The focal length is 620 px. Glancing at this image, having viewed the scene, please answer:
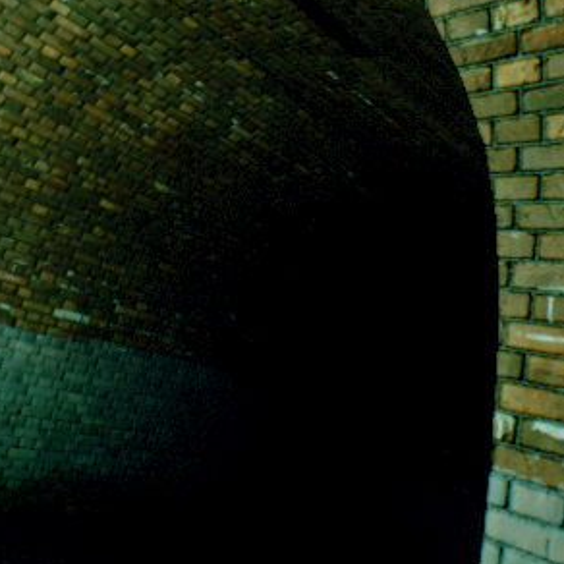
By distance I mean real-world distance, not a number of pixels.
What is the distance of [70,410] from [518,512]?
4.87 metres

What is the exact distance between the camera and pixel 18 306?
538 cm

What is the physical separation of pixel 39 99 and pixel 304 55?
85.5 inches

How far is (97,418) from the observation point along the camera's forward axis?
6.11 meters

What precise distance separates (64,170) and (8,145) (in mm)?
538

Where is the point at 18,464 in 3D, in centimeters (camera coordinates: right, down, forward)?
(-240, 162, 555)

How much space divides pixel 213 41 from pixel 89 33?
95 cm

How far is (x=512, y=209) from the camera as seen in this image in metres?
2.03

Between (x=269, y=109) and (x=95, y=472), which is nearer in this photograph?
(x=269, y=109)

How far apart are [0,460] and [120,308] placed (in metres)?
1.73

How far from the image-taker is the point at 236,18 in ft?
13.8

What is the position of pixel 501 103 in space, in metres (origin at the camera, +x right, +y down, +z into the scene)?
(0.71, -0.60, 2.05)

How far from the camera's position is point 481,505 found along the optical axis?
710 cm

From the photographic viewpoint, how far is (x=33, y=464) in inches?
223

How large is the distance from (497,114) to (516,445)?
1.04m

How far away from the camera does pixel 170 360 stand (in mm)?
6714

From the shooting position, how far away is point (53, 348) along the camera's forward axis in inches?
224

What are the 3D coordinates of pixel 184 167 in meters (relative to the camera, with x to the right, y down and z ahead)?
(-0.98, -1.14, 5.91)

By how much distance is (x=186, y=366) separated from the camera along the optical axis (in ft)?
22.6
